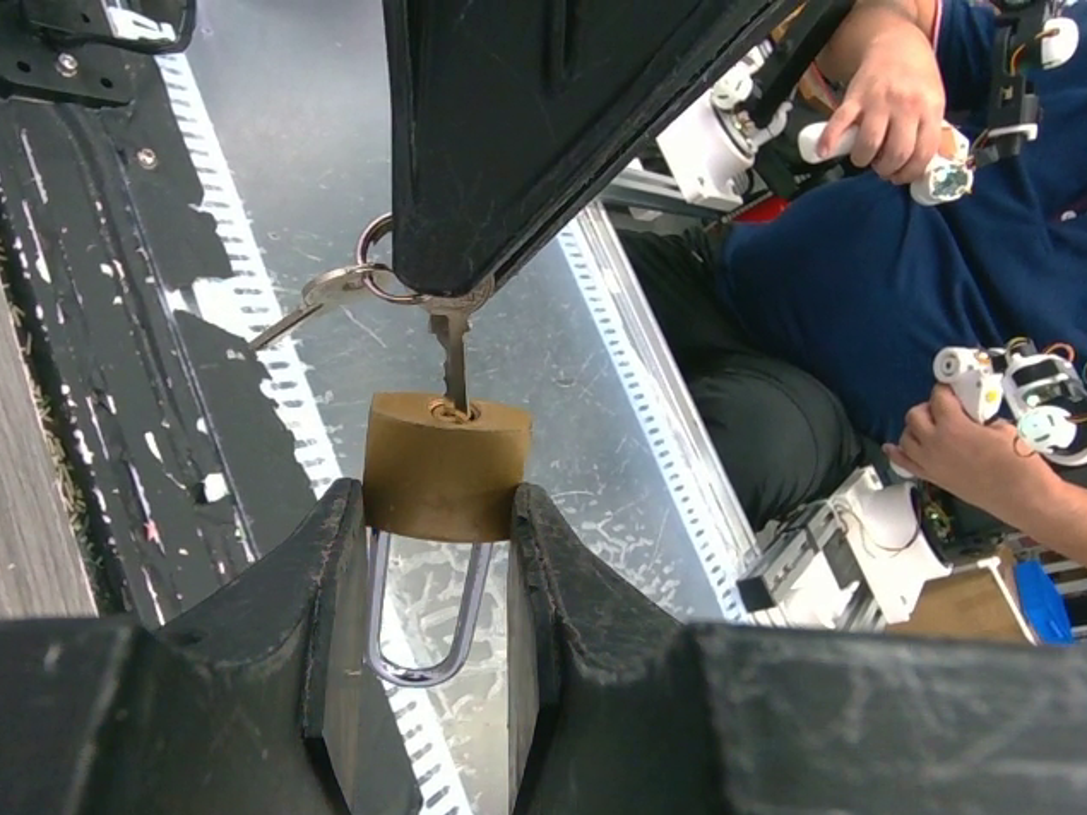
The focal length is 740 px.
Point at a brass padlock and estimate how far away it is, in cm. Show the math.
Pixel: (444, 454)
Opposite edges: (366, 460), (522, 478)
Size in pixels = sqrt((522 - 366)**2 + (478 - 460)**2) = 157 px
True size ~ 2.9 cm
Depth = focal length * true size / size in pixels = 740 * 2.9 / 157 = 13.7 cm
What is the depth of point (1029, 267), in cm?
78.2
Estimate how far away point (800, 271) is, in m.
0.91
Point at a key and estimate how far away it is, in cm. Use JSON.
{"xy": [348, 283], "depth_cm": 11.9}
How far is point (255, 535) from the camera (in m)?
0.34
